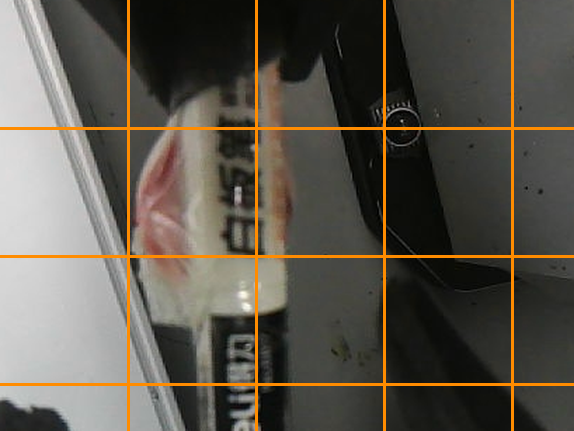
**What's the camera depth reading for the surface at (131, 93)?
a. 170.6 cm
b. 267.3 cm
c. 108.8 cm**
c

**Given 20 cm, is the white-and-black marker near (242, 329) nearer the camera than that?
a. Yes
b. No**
a

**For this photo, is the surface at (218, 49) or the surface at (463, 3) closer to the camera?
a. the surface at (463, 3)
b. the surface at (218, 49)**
b

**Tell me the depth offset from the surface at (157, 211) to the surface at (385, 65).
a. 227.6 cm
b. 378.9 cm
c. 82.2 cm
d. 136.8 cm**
c

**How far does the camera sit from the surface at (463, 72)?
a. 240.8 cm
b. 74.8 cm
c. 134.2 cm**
b

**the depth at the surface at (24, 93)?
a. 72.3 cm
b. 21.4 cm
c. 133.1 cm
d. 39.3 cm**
d

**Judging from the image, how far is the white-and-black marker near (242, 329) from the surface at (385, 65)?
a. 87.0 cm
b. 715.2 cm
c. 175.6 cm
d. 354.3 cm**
a

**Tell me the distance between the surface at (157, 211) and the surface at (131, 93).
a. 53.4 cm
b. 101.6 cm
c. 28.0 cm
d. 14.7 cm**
b

